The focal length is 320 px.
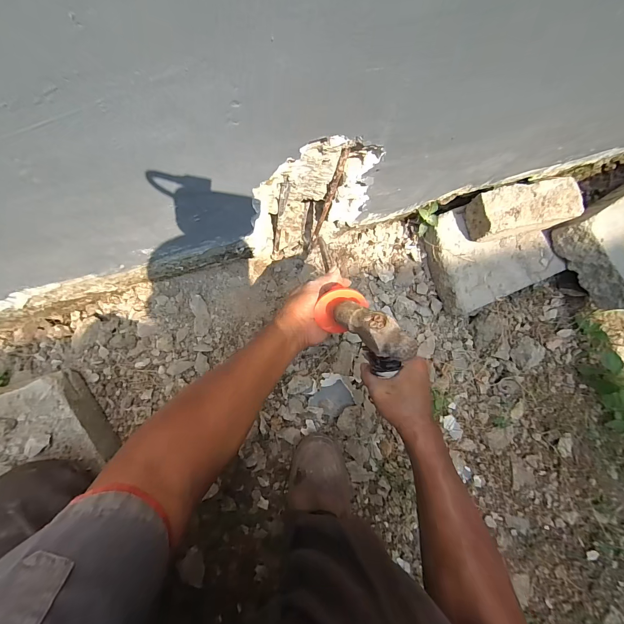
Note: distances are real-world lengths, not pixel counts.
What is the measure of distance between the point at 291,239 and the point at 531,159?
0.451 metres

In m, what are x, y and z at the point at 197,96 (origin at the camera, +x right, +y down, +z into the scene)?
(-0.082, -0.155, 0.227)

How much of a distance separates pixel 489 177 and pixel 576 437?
0.594 meters

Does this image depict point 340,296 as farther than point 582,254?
No

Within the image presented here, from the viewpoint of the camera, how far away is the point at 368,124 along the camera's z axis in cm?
31.3

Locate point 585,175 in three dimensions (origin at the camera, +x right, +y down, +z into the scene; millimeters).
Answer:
(662, -331, 765)

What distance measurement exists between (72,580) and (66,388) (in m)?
0.428

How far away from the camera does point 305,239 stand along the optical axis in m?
0.682

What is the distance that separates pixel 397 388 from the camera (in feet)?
1.322

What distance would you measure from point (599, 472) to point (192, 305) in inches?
36.30

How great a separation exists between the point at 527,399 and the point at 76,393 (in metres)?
0.863

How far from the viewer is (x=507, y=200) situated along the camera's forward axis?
563 mm

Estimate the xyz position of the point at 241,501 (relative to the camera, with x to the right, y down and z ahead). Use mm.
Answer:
(-129, 346, 578)

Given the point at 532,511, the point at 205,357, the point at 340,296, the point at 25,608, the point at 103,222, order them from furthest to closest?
the point at 532,511, the point at 205,357, the point at 340,296, the point at 103,222, the point at 25,608

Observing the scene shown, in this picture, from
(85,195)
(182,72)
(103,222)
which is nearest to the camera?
(182,72)

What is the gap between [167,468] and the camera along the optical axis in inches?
10.44

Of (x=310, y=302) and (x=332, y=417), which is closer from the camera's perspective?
(x=310, y=302)

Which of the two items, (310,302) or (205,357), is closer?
(310,302)

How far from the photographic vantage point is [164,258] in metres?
0.465

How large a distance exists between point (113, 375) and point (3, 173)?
0.414 meters

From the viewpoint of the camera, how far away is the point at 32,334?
1.828 feet

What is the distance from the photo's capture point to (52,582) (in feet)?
0.544

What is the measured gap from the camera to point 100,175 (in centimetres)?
27.4
